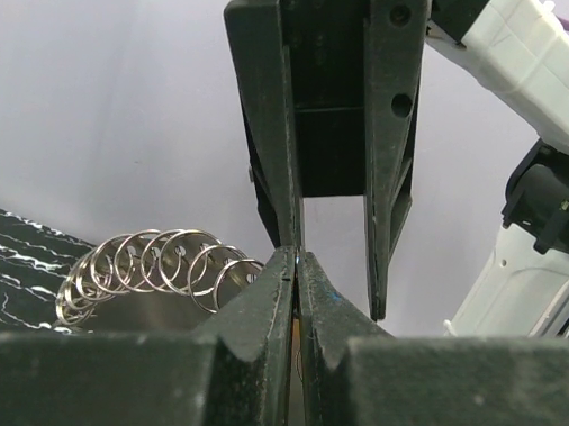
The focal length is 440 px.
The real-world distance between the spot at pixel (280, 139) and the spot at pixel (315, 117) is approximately 0.03 metres.
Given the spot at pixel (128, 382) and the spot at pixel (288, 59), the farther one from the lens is the spot at pixel (288, 59).
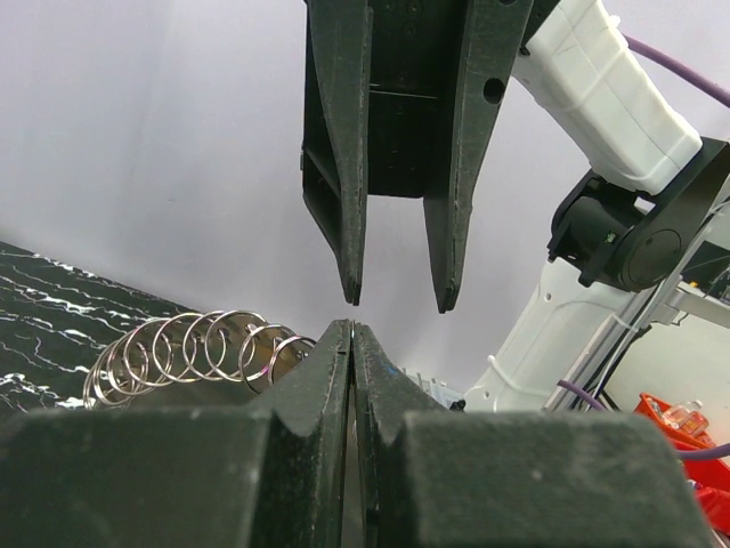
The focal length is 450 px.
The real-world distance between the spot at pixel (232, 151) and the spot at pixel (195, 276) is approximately 0.21 metres.
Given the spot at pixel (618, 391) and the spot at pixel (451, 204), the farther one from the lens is the spot at pixel (618, 391).
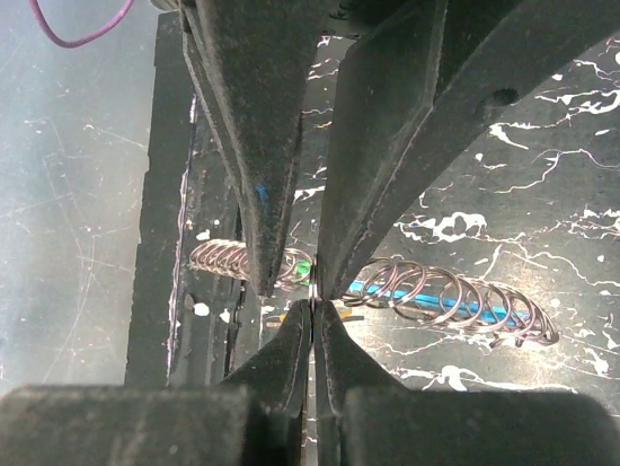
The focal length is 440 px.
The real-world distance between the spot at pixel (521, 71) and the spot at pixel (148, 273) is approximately 0.46 metres.
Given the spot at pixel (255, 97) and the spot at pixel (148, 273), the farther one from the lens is the spot at pixel (148, 273).
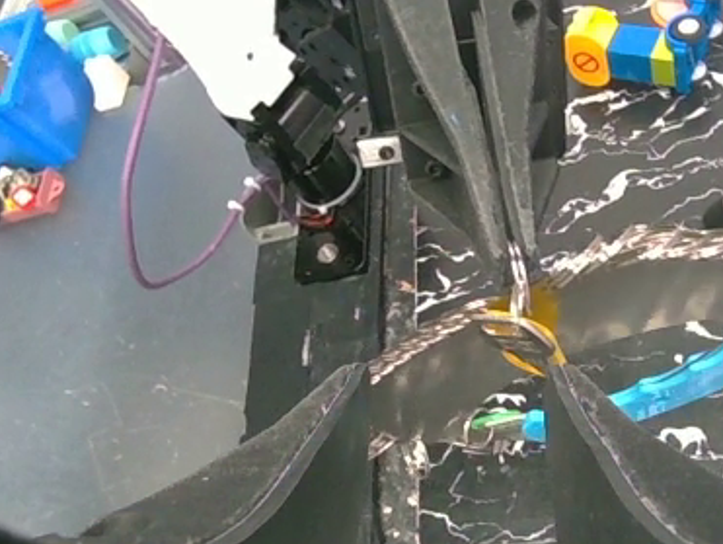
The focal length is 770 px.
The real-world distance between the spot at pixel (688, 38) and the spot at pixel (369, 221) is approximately 0.31 metres.
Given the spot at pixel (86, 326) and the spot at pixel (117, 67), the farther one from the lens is the spot at pixel (117, 67).
